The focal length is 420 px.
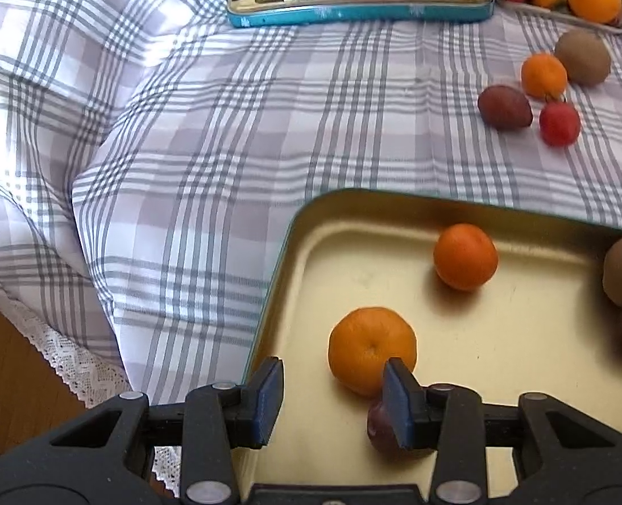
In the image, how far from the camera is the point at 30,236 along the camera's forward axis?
0.349 meters

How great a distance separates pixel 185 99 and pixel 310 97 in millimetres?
119

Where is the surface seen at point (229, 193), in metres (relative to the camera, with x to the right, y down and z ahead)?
(-0.057, -0.041, 0.293)

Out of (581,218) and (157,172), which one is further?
(157,172)

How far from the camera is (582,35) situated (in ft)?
0.976

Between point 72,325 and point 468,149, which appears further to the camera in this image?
point 72,325

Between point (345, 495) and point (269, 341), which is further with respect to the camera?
point (269, 341)

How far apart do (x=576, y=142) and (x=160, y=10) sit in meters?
0.443

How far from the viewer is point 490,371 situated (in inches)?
8.67

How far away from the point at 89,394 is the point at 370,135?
388 millimetres

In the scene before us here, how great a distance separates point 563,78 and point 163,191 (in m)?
0.339

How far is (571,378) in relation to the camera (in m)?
0.210

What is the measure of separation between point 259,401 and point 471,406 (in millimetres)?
54

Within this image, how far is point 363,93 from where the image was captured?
33.7cm

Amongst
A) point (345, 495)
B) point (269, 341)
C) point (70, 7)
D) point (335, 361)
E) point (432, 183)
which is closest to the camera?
point (345, 495)

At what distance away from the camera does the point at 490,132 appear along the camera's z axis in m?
0.298

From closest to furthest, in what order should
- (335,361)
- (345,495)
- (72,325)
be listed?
(345,495)
(335,361)
(72,325)

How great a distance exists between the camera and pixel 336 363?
0.200m

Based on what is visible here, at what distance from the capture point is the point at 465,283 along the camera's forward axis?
0.764 feet

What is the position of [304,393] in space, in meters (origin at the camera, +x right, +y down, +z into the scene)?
(-0.004, 0.077, 0.223)

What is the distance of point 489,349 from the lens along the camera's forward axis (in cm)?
22.8

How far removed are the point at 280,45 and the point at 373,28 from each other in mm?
99

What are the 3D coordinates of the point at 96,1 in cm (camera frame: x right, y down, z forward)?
(-21.2, -24.6, 32.4)
